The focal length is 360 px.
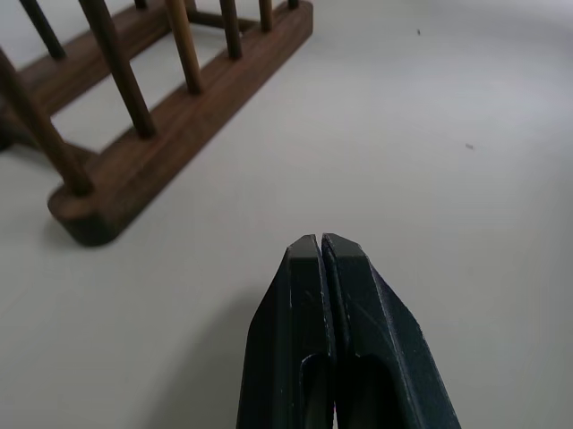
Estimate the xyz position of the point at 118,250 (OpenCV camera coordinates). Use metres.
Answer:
(-0.068, 0.014, 0.143)

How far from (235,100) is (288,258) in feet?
0.452

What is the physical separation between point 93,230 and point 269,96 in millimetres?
125

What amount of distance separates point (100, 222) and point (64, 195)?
0.018 metres

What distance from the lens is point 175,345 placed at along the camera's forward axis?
4.51 inches

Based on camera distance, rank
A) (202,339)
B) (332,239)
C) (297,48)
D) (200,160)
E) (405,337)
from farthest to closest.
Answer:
(297,48)
(200,160)
(202,339)
(332,239)
(405,337)

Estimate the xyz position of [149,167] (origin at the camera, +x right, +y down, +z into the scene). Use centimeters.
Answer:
(-5.8, -2.1, 15.0)

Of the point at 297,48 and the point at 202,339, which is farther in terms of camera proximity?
the point at 297,48

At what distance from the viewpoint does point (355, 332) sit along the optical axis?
0.200ft

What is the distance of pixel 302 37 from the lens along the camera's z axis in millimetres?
241

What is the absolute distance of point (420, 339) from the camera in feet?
0.207

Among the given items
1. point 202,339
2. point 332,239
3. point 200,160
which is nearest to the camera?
point 332,239

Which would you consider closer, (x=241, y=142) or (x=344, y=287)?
(x=344, y=287)

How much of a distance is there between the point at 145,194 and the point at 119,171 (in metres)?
0.014

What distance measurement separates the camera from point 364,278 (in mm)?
73

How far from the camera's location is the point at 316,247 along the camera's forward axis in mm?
85

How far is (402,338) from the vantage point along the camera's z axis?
62mm

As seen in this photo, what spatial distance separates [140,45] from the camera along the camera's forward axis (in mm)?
243

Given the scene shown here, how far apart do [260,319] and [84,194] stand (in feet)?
0.345

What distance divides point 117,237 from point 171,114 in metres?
0.063

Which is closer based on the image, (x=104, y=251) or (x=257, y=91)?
(x=104, y=251)

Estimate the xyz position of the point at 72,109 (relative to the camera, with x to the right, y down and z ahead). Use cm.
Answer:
(-12.7, -6.3, 20.8)

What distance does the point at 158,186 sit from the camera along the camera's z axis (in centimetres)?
15.8
